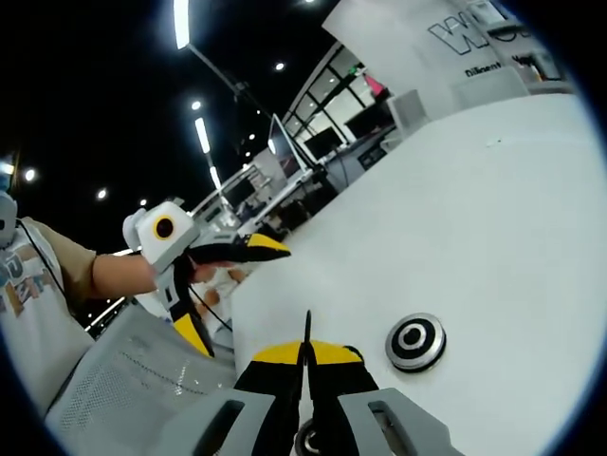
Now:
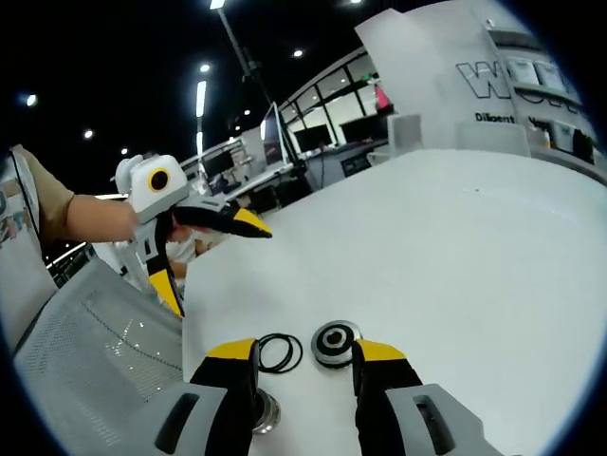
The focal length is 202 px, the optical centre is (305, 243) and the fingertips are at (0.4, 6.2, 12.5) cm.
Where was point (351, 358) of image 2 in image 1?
[434, 357]
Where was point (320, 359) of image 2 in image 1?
[397, 365]
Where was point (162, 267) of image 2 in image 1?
[185, 312]
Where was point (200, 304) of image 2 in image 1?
[248, 332]
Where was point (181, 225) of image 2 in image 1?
[201, 265]
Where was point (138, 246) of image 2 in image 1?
[161, 295]
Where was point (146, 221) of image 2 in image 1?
[163, 270]
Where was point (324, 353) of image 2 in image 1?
[402, 357]
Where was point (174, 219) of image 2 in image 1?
[192, 261]
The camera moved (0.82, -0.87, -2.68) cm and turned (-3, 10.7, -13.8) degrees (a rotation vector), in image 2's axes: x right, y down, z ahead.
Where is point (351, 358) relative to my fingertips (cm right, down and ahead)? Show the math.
In image 1: (434, 357)
Lens distortion: too large to triangulate
Estimated depth ≈ 13.2 cm
Right of the camera ≈ 3.4 cm
Down from the camera ≈ 8.7 cm
Offset = (right, down, depth) − fingertips = (3.4, 8.7, 13.2) − (0.4, 6.2, 12.5) = (3.0, 2.5, 0.7) cm
Between the fingers? no
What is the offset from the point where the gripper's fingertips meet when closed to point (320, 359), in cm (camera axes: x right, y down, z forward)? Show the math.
In image 1: (397, 365)
Lens distortion: too large to triangulate
Estimated depth ≈ 13.9 cm
Right of the camera ≈ 1.1 cm
Down from the camera ≈ 9.1 cm
Offset = (right, down, depth) − fingertips = (1.1, 9.1, 13.9) − (0.4, 6.2, 12.5) = (0.7, 2.9, 1.4) cm
Between the fingers? no
